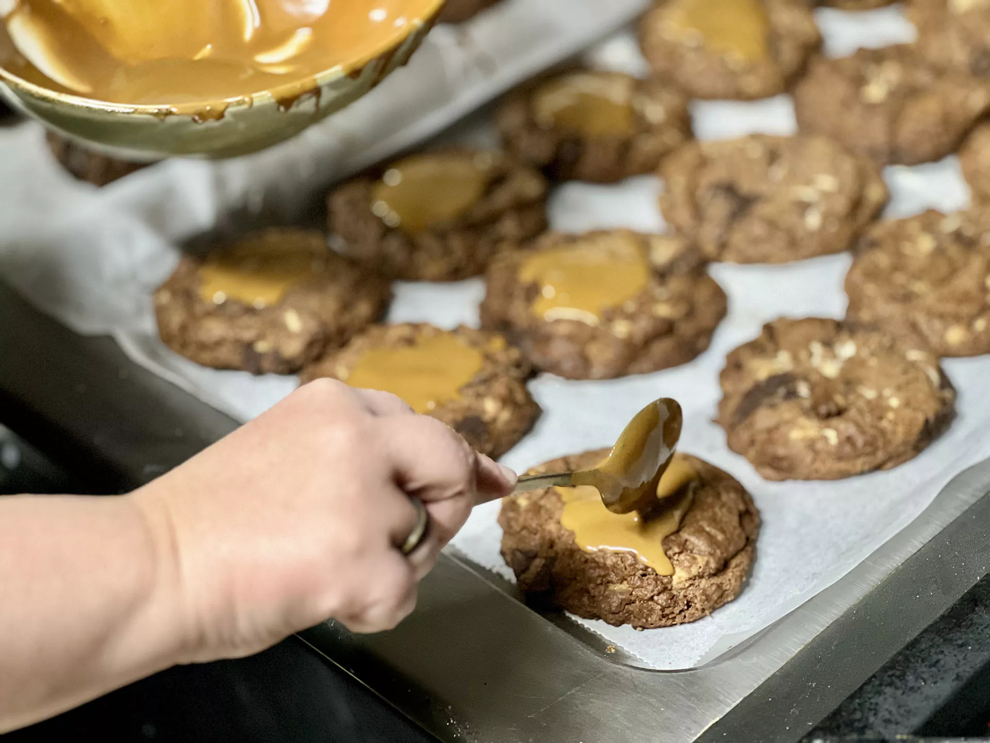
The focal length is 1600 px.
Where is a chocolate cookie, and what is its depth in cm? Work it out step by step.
Location: (653, 567)
Edges: (502, 549), (755, 543)
Span in pixels = √((755 - 502)² + (549 - 543)²) = 253 px
Physical span ≈ 8.8 cm
Depth = focal length · physical span / span in pixels = 1600 · 8.8 / 253 = 55.7 cm
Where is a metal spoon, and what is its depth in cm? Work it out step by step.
Location: (626, 463)
Edges: (515, 493), (681, 423)
Span in pixels = √((681 - 515)² + (493 - 423)²) = 180 px
Physical span ≈ 6.0 cm
Depth = focal length · physical span / span in pixels = 1600 · 6.0 / 180 = 53.3 cm
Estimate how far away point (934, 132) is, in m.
0.774
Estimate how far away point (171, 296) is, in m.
0.699
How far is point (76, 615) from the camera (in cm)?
40.3
